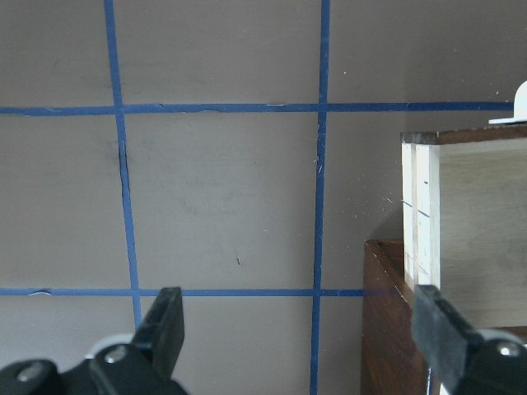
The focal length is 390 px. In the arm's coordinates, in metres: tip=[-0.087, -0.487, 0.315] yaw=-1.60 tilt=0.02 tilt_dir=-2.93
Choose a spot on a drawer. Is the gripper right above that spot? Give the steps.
Drawer: at (461, 231)
Spot straight below the gripper: (284, 170)
Error right in the image ≈ 0.157 m
Error up in the image ≈ -0.038 m
Image right, in the arm's axes = (cos(yaw), sin(yaw)) = (cos(-1.60), sin(-1.60)) = (-0.029, -1.000)
Image up, in the arm's axes = (-sin(yaw), cos(yaw)) = (1.000, -0.029)
Move = error right × image right + error up × image up = 0.157 × (-0.029, -1.000) + (-0.038) × (1.000, -0.029) = (-0.043, -0.156) m
Goal = tip + move = (-0.087, -0.487) + (-0.043, -0.156) = (-0.130, -0.643) m
Length of the move = √((-0.043)² + (-0.156)²) = 0.162 m
Lined up (within 0.02 m)? 0.162 ≥ 0.02, so no
